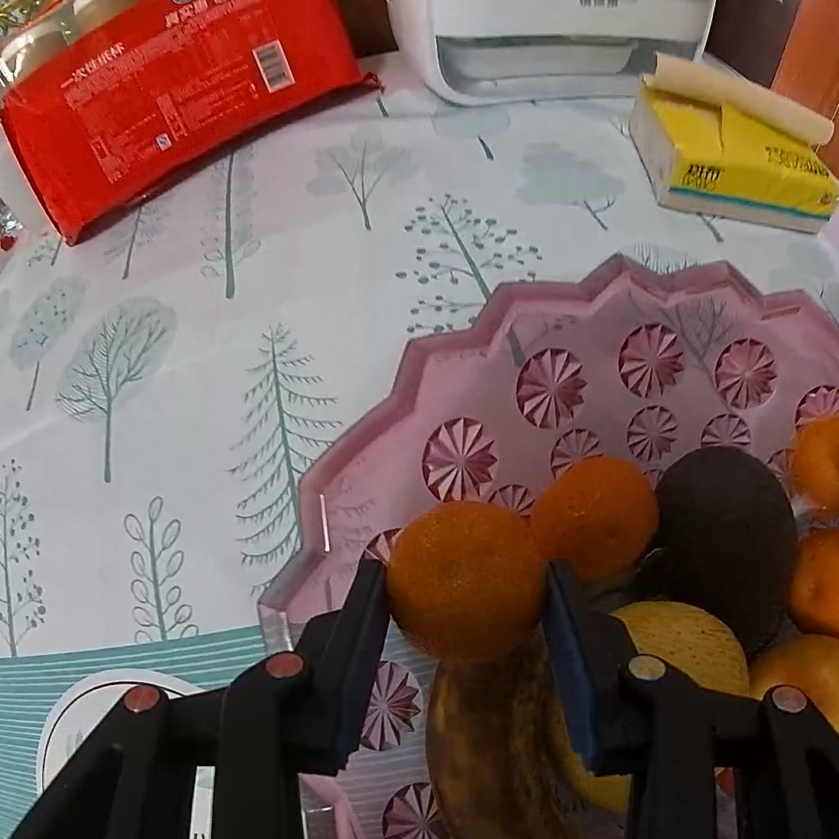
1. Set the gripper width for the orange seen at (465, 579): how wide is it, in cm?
I'd estimate 4 centimetres.
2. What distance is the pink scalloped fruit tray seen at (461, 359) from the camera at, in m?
The depth is 0.15 metres.
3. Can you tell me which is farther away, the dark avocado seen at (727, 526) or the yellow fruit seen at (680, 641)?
The dark avocado is deeper.
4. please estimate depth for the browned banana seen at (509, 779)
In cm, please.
I'd say 11 centimetres.
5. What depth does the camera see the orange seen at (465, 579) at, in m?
The camera is 0.10 metres from the orange seen at (465, 579).
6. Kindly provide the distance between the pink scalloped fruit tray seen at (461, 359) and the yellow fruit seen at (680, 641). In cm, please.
It comes to 11 centimetres.
